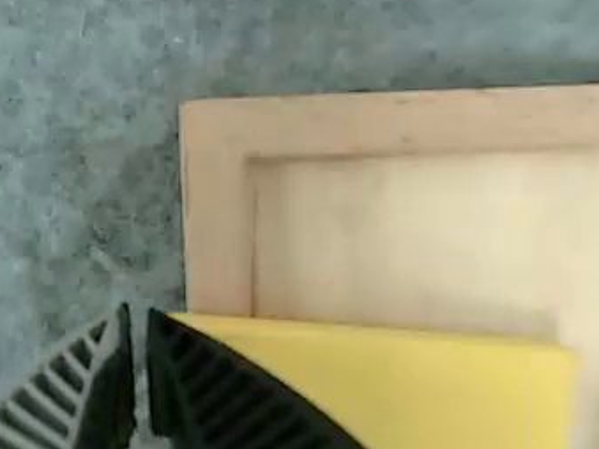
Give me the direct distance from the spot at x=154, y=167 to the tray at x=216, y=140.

1.4 centimeters

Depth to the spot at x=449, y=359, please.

13.1 centimeters

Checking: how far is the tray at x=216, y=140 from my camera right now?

13.0 centimeters

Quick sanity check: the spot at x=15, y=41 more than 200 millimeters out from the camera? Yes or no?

No

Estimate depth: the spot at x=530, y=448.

13.5 centimeters

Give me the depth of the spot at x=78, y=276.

13.6 centimeters

